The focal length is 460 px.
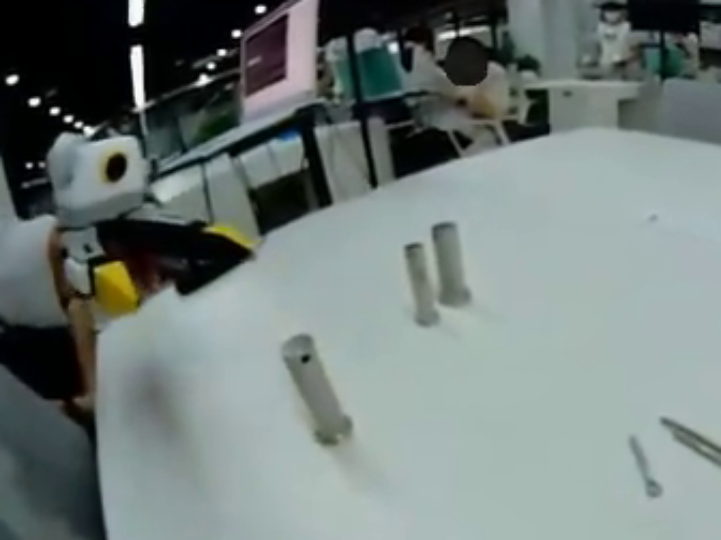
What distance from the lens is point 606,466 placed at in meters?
0.176

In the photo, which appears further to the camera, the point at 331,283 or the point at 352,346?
the point at 331,283

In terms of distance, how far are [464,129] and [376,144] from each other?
0.500 m

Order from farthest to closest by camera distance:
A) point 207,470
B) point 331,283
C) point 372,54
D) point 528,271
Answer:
point 372,54
point 331,283
point 528,271
point 207,470

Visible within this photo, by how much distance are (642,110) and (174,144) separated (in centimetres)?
491.9

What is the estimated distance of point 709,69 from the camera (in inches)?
144.85

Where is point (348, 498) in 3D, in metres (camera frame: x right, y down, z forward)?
(-0.011, 0.113, 0.209)

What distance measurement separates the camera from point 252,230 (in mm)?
2126

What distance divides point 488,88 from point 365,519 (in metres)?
2.466

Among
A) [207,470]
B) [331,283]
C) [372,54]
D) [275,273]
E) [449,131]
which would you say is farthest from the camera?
[449,131]

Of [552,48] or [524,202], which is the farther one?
[552,48]

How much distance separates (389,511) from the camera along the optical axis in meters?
0.195

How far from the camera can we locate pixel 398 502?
0.198 metres

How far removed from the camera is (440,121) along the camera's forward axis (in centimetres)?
245.3

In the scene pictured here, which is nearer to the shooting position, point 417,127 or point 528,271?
point 528,271

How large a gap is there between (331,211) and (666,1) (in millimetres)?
3793

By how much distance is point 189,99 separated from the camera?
523.1 centimetres

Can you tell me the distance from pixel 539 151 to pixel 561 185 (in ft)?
0.905

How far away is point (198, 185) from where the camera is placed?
1.990 meters

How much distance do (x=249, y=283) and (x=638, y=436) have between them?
1.473 ft

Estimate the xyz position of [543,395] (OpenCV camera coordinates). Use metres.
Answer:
(0.103, 0.070, 0.234)

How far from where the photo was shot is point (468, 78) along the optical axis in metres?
2.278

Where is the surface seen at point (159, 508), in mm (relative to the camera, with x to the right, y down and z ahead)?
(-139, 136, 242)
